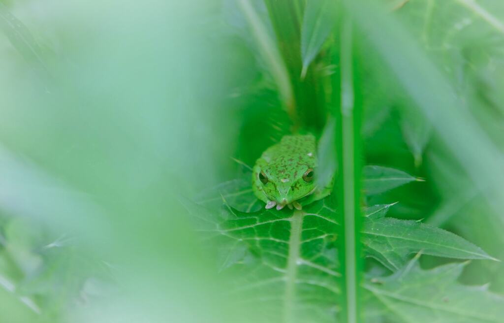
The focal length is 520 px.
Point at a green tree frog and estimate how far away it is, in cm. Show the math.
Location: (288, 174)
Opposite edges: (271, 208), (307, 134)
Size in pixels = sqrt((307 - 271)^2 + (208 - 134)^2) = 82 px
Actual size: about 3.9 cm
Distance from the camera = focal length * actual size / size in pixels = 520 * 3.9 / 82 = 24.7 cm
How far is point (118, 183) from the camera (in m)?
0.096
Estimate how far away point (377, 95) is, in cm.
22.4
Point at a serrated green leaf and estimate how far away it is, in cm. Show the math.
Location: (280, 259)
Opposite edges: (185, 200), (334, 298)
Size in pixels = sqrt((334 - 185)^2 + (298 - 200)^2) = 178 px
Actual size: about 6.7 cm
Distance from the camera = focal length * actual size / size in pixels = 520 * 6.7 / 178 = 19.6 cm
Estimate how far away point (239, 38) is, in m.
0.264
